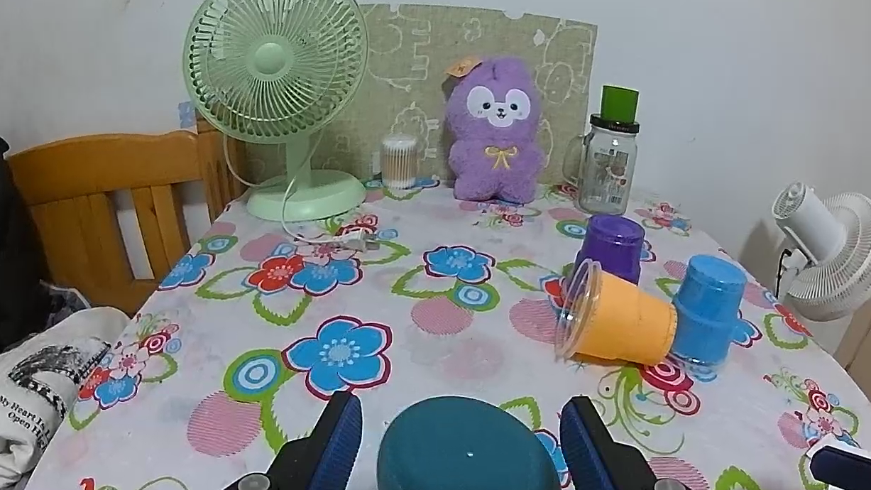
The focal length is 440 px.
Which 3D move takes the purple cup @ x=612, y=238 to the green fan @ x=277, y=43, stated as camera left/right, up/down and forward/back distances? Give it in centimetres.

32.5 cm left, 21.8 cm up, 2.7 cm forward

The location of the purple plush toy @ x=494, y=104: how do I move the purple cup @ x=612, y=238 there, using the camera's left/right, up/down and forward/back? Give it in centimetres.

8.1 cm left, 21.7 cm up, 22.3 cm forward

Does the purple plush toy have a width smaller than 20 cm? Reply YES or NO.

YES

